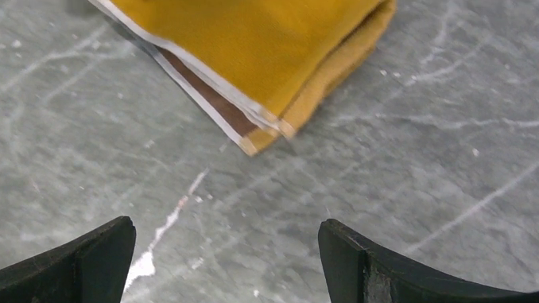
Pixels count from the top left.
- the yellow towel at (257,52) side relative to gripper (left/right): right
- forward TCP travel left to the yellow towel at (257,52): 14.9 cm
